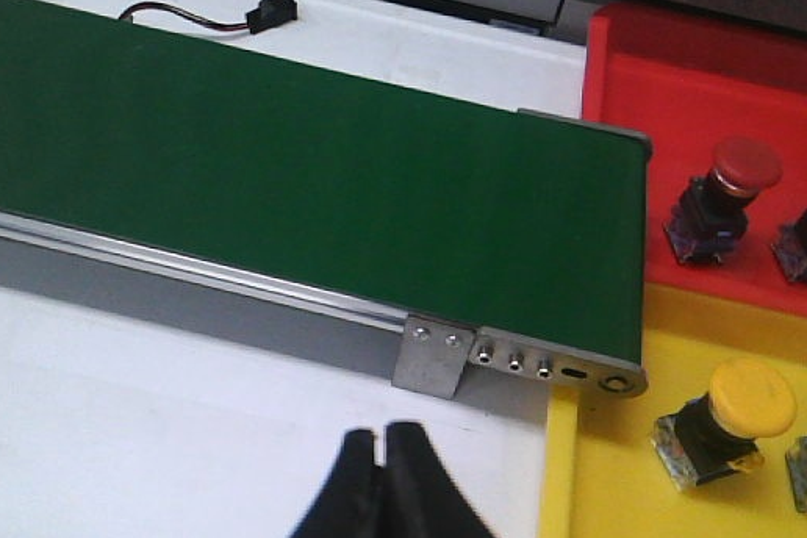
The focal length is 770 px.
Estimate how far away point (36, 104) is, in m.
0.406
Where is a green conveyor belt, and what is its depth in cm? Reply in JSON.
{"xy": [426, 204], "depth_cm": 39.4}
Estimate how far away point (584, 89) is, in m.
0.520
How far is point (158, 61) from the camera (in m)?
0.433
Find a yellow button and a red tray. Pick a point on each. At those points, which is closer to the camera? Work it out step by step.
Yellow button: at (753, 402), depth ≈ 33.5 cm
Red tray: at (690, 82), depth ≈ 57.5 cm
Depths: 33.5 < 57.5
Closer: yellow button
